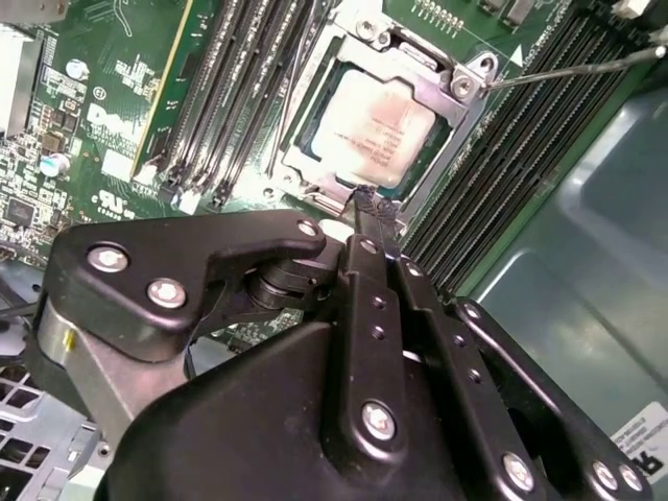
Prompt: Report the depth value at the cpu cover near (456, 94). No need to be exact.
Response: 171mm

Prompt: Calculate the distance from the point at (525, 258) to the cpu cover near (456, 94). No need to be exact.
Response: 85mm

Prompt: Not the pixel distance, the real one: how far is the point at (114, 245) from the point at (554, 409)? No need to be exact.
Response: 98mm

